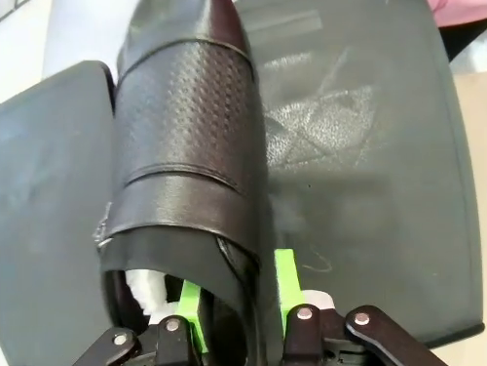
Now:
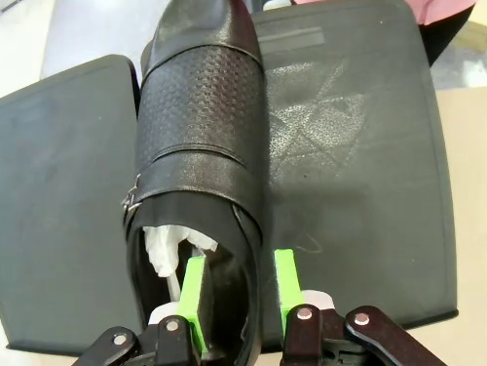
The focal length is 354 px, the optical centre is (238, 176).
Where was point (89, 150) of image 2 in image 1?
[69, 168]
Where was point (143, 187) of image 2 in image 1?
[114, 219]
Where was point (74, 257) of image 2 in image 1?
[64, 282]
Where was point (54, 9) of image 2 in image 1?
[50, 14]
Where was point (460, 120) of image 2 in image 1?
[478, 107]
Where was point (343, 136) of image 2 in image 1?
[351, 136]
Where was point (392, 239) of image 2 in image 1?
[411, 251]
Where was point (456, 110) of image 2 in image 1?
[473, 97]
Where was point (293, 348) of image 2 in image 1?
on the gripper
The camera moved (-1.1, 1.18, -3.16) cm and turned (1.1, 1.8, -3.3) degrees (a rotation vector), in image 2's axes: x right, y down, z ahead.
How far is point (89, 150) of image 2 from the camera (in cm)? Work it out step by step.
Same point in image 1: (69, 168)
Lens distortion: too large to triangulate
Estimated depth ≈ 26.5 cm
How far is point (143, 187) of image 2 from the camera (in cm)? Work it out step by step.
Same point in image 1: (114, 219)
Lens distortion: too large to triangulate
Estimated depth ≈ 16.9 cm
